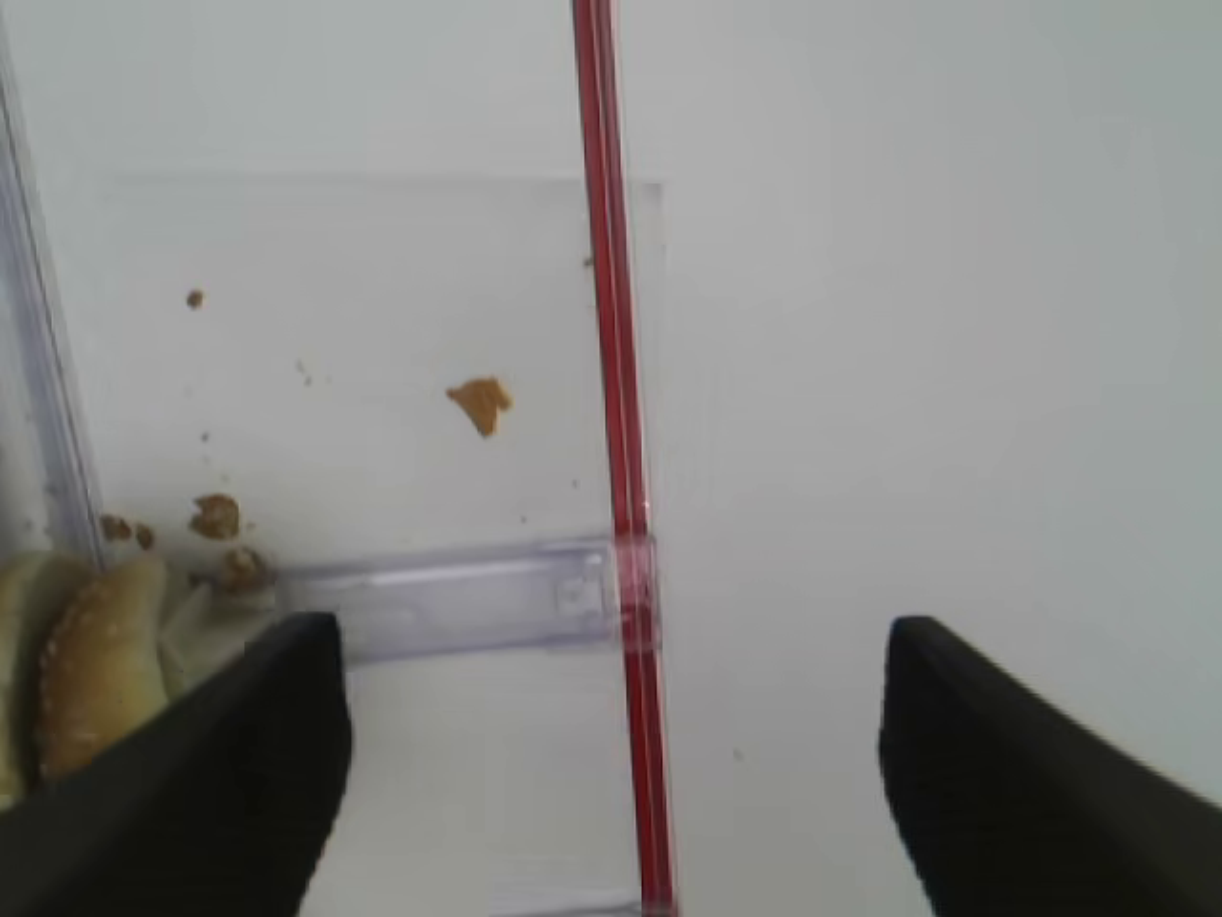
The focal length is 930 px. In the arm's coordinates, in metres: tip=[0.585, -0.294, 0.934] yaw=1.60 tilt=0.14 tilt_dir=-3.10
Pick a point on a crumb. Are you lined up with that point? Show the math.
Crumb: at (482, 396)
Where the gripper would land: (612, 412)
Gap right in the picture ≈ -0.039 m
Gap up in the picture ≈ 0.005 m
Picture right, in the arm's axes = (cos(yaw), sin(yaw)) = (cos(1.60), sin(1.60)) = (-0.029, 1.000)
Picture up, in the arm's axes = (-sin(yaw), cos(yaw)) = (-1.000, -0.029)
Move = gap right × picture right + gap up × picture up = -0.039 × (-0.029, 1.000) + 0.005 × (-1.000, -0.029) = (-0.004, -0.039) m
Target = tip + move = (0.585, -0.294) + (-0.004, -0.039) = (0.581, -0.333) m
Distance to move = √((-0.004)² + (-0.039)²) = 0.039 m
Lined up (within 0.02 m)? 0.039 ≥ 0.02, so no
